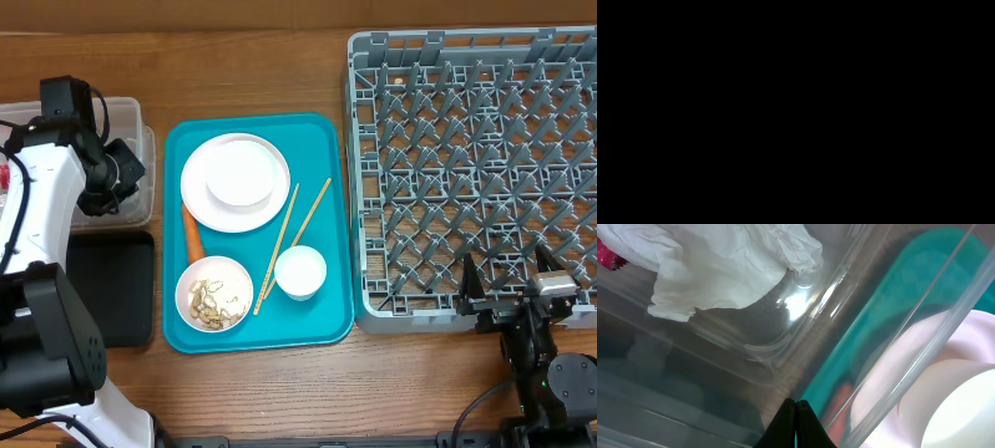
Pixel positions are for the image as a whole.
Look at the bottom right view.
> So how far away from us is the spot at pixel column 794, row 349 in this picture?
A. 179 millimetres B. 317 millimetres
A
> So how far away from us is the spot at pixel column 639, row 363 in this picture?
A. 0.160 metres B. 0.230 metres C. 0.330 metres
A
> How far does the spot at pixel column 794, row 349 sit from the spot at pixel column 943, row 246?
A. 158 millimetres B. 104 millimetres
A
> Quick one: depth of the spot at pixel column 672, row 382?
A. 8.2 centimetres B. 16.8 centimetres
B
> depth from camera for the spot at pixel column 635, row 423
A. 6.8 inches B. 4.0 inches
A
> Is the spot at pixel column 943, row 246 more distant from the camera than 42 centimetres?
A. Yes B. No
B
